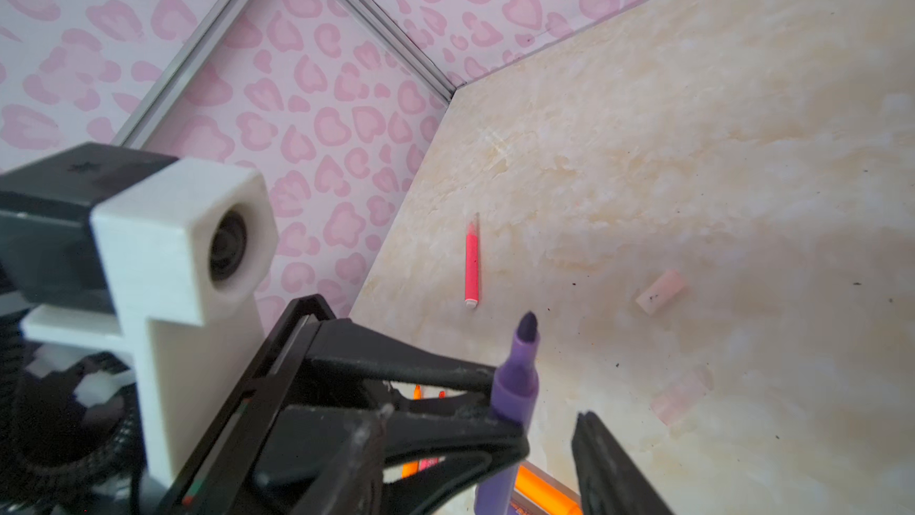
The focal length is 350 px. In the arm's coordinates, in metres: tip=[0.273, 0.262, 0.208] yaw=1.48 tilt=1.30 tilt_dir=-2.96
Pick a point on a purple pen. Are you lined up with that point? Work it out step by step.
Purple pen: pixel (516, 378)
Where the gripper would land if lowered straight down: (713, 500)
Gap right in the image: about 0.006 m (as if seen from straight overhead; perspective puts the point's pixel left of the landing spot)
Gap up in the image: about 0.016 m
Image right, in the arm's axes = (cos(yaw), sin(yaw)) = (cos(1.48), sin(1.48)) = (0.091, 0.996)
Image up, in the arm's axes = (-sin(yaw), cos(yaw)) = (-0.996, 0.091)
Move = gap right * image right + gap up * image up = 0.006 * (0.091, 0.996) + 0.016 * (-0.996, 0.091) = (-0.015, 0.007) m
Goal = tip + move = (0.273, 0.262) + (-0.015, 0.007) = (0.258, 0.269) m
Length of the move = sqrt((-0.015)^2 + 0.007^2) = 0.017 m
Lined up (within 0.02 m)? 0.017 < 0.02, so yes
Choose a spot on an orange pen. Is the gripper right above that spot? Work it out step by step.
Orange pen: pixel (537, 490)
Where the gripper would land if lowered straight down: (713, 500)
Gap right in the image: about -0.114 m
Gap up in the image: about 0.015 m
Image right, in the arm's axes = (cos(yaw), sin(yaw)) = (cos(1.48), sin(1.48)) = (0.091, 0.996)
Image up, in the arm's axes = (-sin(yaw), cos(yaw)) = (-0.996, 0.091)
Move = gap right * image right + gap up * image up = -0.114 * (0.091, 0.996) + 0.015 * (-0.996, 0.091) = (-0.025, -0.112) m
Goal = tip + move = (0.273, 0.262) + (-0.025, -0.112) = (0.248, 0.150) m
Length of the move = sqrt((-0.025)^2 + (-0.112)^2) = 0.115 m
Lined up (within 0.02 m)? 0.115 >= 0.02, so no
